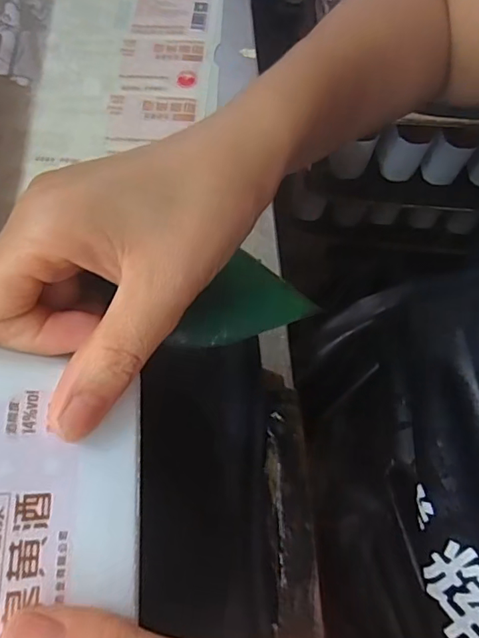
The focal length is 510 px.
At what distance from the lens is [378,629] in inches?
13.50

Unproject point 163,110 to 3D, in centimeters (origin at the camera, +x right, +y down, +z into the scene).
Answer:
(-6.3, -17.6, 40.4)

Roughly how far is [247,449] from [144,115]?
29.2 cm

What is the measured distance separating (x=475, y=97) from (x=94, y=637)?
30.9cm

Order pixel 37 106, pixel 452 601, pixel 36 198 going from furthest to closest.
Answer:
pixel 37 106 → pixel 452 601 → pixel 36 198

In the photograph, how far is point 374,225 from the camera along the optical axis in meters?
0.98

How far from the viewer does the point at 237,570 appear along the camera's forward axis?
22.5 centimetres

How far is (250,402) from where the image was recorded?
24.5 centimetres

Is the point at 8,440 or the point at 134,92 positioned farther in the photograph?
the point at 134,92

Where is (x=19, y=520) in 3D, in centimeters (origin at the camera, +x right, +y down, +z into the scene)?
(-6.3, 5.5, 16.2)

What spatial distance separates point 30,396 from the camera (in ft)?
0.56

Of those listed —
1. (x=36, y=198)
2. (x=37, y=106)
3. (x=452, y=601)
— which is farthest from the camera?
(x=37, y=106)

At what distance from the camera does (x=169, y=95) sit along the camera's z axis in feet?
1.34

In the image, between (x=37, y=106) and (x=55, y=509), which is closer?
(x=55, y=509)

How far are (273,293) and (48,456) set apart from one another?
0.10 metres

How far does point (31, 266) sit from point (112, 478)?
0.07 m

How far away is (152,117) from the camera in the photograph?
405 mm

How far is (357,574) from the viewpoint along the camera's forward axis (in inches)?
13.39

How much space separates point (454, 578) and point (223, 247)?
0.20m

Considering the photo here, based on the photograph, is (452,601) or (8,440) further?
(452,601)

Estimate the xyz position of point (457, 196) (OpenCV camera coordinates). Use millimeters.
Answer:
(342, -199, 780)

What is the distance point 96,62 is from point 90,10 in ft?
0.21

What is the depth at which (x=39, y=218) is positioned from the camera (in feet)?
0.52
